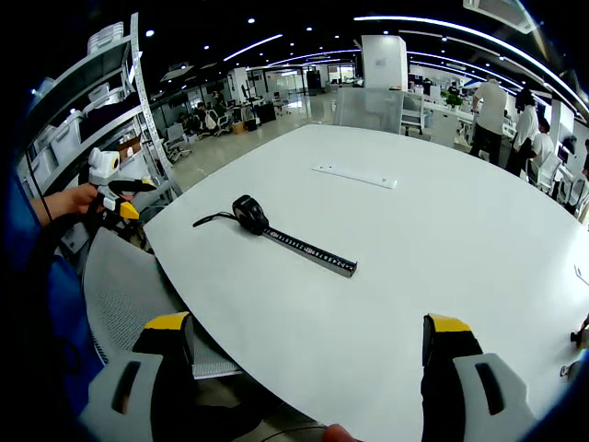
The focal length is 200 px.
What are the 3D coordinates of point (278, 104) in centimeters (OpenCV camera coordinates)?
(-75.7, -387.1, 539.3)

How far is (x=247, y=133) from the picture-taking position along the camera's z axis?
4.401 metres

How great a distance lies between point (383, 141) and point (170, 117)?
676.3 centimetres

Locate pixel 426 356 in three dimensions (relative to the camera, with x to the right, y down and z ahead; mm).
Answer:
(60, 64, 64)

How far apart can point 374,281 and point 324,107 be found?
242.94 inches

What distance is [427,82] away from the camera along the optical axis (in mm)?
4041

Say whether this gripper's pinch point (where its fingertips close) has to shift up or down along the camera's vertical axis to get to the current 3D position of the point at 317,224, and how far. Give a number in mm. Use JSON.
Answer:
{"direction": "up", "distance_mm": 65}

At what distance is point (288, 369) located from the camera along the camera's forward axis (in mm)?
237

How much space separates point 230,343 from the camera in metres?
0.274

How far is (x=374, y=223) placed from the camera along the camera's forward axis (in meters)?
0.442

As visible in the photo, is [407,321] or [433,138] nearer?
[407,321]

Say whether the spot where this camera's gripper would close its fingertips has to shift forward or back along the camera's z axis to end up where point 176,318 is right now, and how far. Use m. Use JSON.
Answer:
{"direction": "back", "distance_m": 0.041}

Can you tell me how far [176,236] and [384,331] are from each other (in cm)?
59.4

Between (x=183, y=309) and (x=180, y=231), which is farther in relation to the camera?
(x=180, y=231)

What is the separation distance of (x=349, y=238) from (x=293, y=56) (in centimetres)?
740.7

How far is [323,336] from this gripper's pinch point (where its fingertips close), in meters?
0.188

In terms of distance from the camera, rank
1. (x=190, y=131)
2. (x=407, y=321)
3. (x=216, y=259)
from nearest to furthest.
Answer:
(x=407, y=321) < (x=216, y=259) < (x=190, y=131)

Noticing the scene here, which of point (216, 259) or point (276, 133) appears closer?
point (216, 259)

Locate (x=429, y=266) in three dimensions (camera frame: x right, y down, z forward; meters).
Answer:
(0.257, 0.083, 0.329)

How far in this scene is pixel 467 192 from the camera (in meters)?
0.480

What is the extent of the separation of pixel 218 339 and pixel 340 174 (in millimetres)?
581

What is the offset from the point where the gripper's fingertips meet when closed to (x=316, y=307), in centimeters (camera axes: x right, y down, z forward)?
(2.0, 7.7, 18.8)

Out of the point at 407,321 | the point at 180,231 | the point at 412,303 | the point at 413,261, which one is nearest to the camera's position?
the point at 407,321

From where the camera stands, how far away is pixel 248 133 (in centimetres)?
444.0

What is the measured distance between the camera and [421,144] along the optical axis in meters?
0.807

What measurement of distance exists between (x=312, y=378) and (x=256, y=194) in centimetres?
52.7

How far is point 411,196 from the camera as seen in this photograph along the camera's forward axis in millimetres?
500
